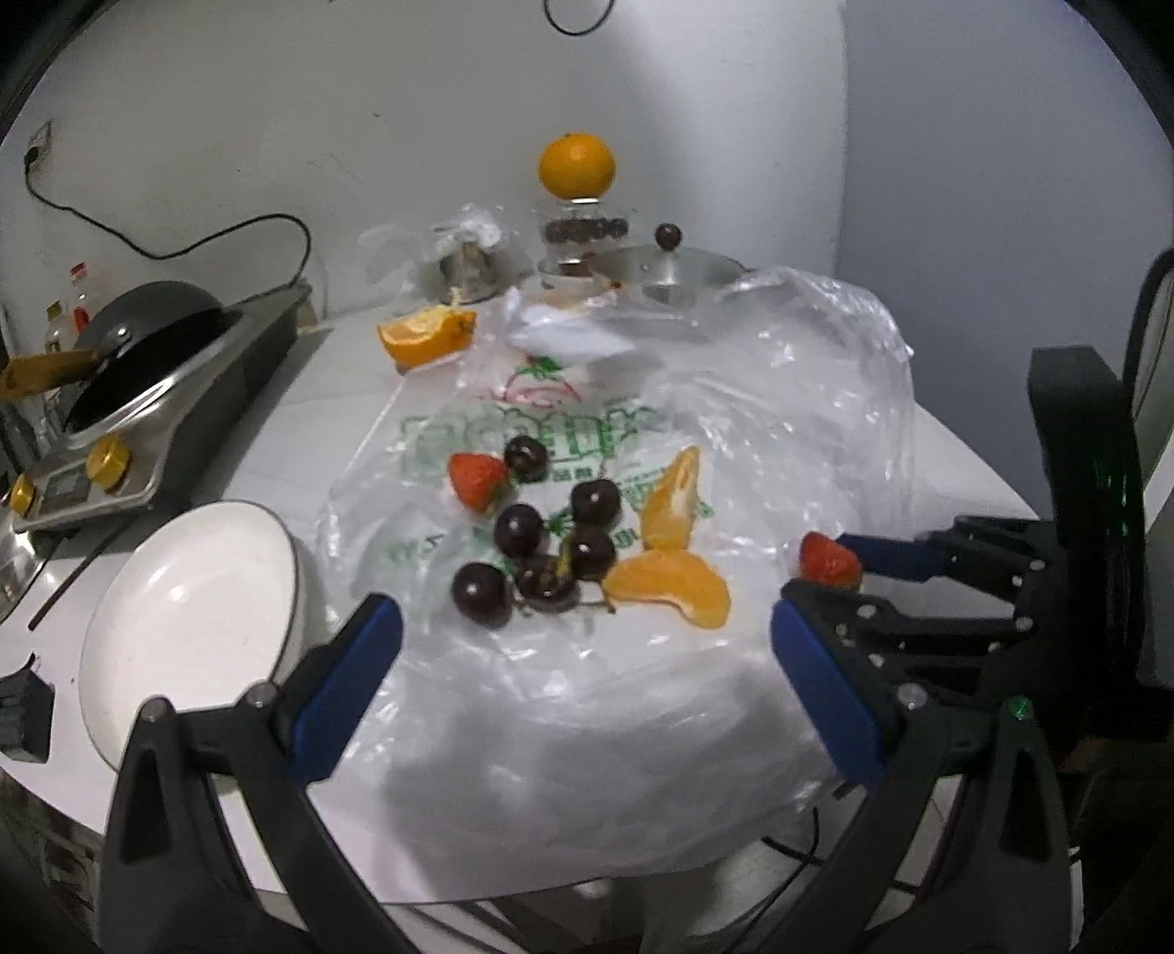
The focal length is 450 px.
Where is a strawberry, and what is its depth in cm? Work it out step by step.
Pixel: (478, 478)
Opposite edges: (458, 497), (492, 456)
Span in pixels = sqrt((492 - 458)**2 + (497 - 456)**2) = 53 px
Actual span ~ 2.9 cm
Depth = focal length * actual span / span in pixels = 450 * 2.9 / 53 = 24.6 cm
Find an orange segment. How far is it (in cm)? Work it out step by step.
Pixel: (674, 577)
Opposite edges: (615, 565), (730, 600)
Span in pixels = sqrt((730 - 615)**2 + (600 - 565)**2) = 120 px
Actual span ~ 5.6 cm
Depth = focal length * actual span / span in pixels = 450 * 5.6 / 120 = 21.0 cm
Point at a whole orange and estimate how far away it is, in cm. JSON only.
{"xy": [577, 166], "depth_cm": 43.7}
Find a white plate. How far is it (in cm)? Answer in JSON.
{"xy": [221, 568], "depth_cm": 20.6}
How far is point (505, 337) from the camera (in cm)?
25.5
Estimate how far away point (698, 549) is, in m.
0.228
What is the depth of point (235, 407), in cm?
34.4
